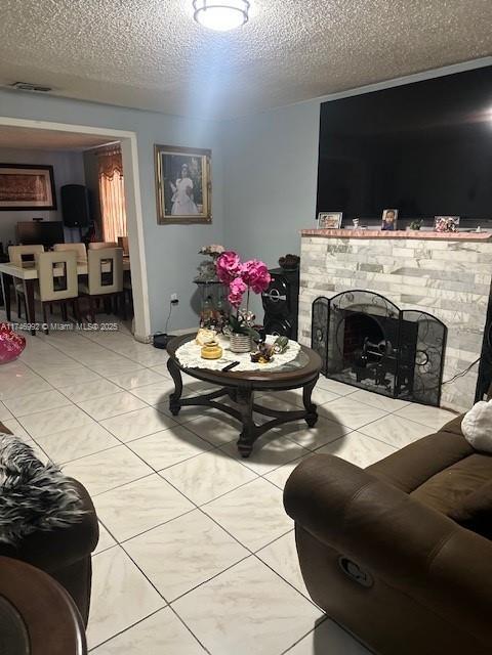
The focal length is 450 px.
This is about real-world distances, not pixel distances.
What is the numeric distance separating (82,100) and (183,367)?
2813mm

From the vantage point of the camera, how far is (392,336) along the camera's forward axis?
11.1 ft

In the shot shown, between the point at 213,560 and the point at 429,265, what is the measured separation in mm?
2342

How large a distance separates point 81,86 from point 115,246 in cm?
313

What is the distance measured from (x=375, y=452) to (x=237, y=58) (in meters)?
2.55

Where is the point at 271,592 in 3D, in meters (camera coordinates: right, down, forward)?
(0.09, 0.98, 1.67)

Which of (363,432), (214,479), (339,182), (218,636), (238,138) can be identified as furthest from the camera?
(238,138)

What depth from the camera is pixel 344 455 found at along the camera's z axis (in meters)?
2.57

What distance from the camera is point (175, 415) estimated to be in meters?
3.11

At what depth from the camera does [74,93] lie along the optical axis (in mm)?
3719

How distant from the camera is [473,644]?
1002 mm

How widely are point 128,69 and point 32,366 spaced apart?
2.59 meters

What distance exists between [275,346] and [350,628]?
159cm

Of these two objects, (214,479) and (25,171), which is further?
(25,171)

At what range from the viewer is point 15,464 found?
1.18 metres

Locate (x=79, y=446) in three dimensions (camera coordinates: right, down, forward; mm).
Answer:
(-989, 709, 2691)

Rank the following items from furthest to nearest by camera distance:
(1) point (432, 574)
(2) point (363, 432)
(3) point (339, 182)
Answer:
(3) point (339, 182), (2) point (363, 432), (1) point (432, 574)

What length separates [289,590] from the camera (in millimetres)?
1680

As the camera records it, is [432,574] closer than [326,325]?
Yes

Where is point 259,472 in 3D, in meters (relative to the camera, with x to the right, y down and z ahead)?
(0.07, 0.78, 2.43)

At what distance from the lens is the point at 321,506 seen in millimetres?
1241

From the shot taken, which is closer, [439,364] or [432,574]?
[432,574]

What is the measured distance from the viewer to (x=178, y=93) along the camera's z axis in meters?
3.71
